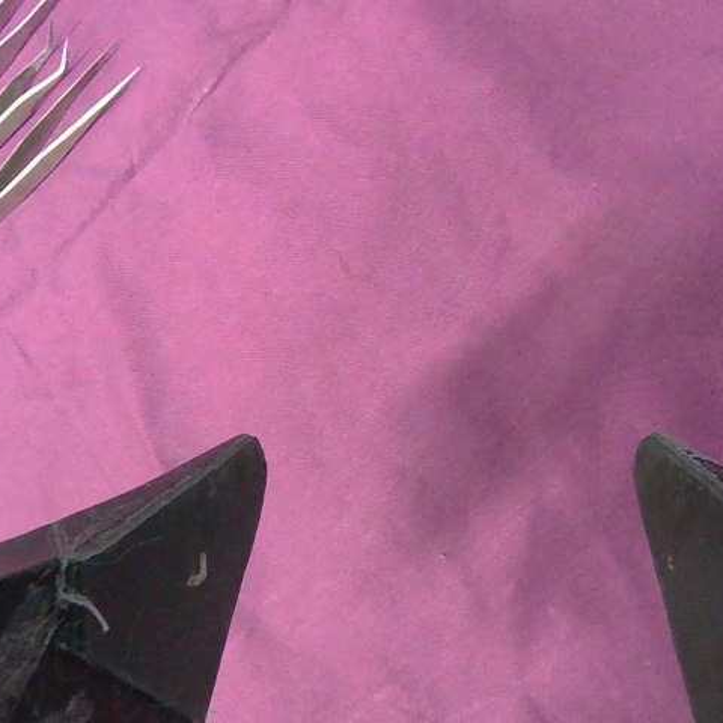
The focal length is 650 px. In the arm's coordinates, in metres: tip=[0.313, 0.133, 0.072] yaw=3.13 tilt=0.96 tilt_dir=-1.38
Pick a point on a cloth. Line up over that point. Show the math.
Cloth: pixel (448, 241)
Spot straight below the gripper: (505, 436)
Error right in the picture ≈ -0.019 m
Error up in the picture ≈ 0.065 m
Picture right, in the arm's axes = (cos(yaw), sin(yaw)) = (cos(3.13), sin(3.13)) = (-1.000, 0.012)
Picture up, in the arm's axes = (-sin(yaw), cos(yaw)) = (-0.012, -1.000)
Move = error right × picture right + error up × picture up = -0.019 × (-1.000, 0.012) + 0.065 × (-0.012, -1.000) = (0.018, -0.065) m
Goal = tip + move = (0.313, 0.133) + (0.018, -0.065) = (0.331, 0.068) m
Length of the move = √(0.018² + (-0.065)²) = 0.067 m
Lined up already (within 0.02 m)? 0.067 ≥ 0.02, so no
